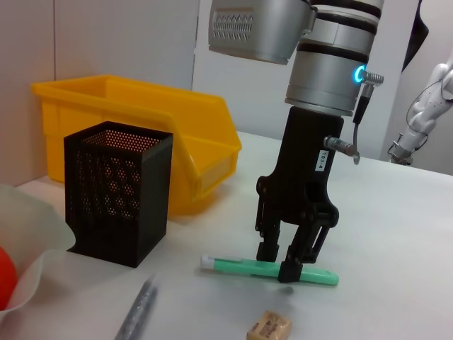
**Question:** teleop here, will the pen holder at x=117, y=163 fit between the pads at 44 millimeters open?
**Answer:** No

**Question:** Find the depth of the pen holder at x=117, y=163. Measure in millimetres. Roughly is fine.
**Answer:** Somewhere near 356 millimeters.

